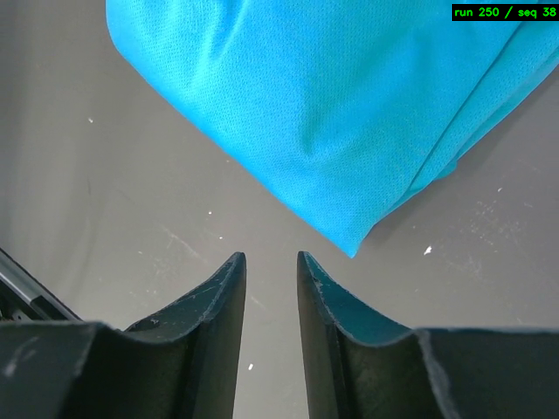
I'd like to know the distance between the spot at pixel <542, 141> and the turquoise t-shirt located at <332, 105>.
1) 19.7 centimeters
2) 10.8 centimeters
2)
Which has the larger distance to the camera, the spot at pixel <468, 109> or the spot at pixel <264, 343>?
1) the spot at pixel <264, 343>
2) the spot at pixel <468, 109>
1)
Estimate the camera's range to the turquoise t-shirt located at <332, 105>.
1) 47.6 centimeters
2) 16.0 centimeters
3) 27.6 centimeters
2)
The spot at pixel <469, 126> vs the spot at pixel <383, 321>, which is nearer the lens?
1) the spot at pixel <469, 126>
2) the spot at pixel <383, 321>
2)
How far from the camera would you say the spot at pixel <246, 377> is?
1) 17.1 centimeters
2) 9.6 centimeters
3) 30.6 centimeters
3)
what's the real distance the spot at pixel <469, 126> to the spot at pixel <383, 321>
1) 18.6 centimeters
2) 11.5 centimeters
2)
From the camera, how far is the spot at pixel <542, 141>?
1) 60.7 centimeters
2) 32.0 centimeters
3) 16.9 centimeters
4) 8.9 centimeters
3)
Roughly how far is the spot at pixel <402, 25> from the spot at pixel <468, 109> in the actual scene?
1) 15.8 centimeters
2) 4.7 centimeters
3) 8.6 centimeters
2)
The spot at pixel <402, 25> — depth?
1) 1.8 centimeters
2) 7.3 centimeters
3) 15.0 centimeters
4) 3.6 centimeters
3)
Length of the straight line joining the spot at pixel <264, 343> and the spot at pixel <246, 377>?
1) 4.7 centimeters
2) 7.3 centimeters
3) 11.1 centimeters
1)
